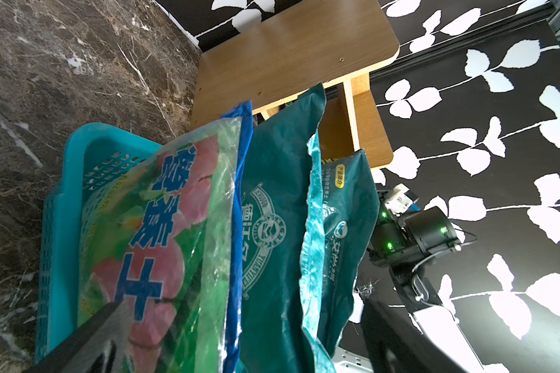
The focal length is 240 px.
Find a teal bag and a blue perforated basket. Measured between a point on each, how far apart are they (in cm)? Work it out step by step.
Teal bag: at (350, 192), depth ≈ 24.8 cm
Blue perforated basket: at (104, 150), depth ≈ 21.6 cm
Offset across the image ≈ 23.7 cm
Depth offset = 24.8 - 21.6 = 3.2 cm
Total distance = √(offset across the image² + depth offset²) = √(23.7² + 3.2²) = 23.9 cm
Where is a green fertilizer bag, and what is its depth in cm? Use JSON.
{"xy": [285, 362], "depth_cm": 12.8}
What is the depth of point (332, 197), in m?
0.242
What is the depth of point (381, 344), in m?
0.089
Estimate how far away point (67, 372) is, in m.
0.064
